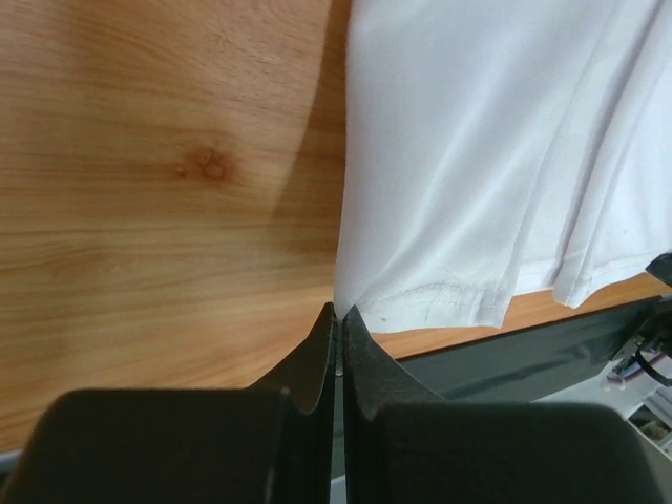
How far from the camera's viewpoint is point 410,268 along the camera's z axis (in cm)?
16.0

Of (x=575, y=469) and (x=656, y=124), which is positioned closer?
(x=575, y=469)

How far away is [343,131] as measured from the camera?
0.13 m

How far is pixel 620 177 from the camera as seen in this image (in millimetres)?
205

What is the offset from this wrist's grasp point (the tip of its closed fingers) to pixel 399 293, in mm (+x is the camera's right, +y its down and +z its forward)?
(23, -5, 13)

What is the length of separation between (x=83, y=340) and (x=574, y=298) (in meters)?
0.26

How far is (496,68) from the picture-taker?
0.14m

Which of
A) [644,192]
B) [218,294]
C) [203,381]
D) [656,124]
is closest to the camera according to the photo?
[218,294]

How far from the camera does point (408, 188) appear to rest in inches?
5.58

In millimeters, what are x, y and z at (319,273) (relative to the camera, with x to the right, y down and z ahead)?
(-9, 7, 163)

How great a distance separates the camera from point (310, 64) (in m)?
0.11

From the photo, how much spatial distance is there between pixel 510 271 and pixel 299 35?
0.16 metres

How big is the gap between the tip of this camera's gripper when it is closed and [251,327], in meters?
0.04

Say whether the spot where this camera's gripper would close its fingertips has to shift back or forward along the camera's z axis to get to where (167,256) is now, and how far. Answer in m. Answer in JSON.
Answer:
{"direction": "back", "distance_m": 0.022}

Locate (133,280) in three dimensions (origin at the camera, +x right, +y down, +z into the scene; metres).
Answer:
(-0.065, 0.008, 0.127)

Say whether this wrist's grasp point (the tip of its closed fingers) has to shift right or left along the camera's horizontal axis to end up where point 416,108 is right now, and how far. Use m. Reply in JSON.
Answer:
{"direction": "right", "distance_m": 0.024}

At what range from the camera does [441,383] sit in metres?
0.28

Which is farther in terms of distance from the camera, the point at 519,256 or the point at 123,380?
the point at 519,256

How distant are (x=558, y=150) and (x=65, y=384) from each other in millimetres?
214

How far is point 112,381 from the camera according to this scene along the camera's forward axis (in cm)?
14.9

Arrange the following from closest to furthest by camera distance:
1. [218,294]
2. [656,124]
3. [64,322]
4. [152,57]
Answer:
[152,57]
[64,322]
[218,294]
[656,124]

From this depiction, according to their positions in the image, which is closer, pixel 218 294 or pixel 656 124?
pixel 218 294

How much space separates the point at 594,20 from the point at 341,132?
10.0 centimetres

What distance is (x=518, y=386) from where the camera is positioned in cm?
36.2

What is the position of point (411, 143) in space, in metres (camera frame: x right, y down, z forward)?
(0.022, -0.037, 0.134)
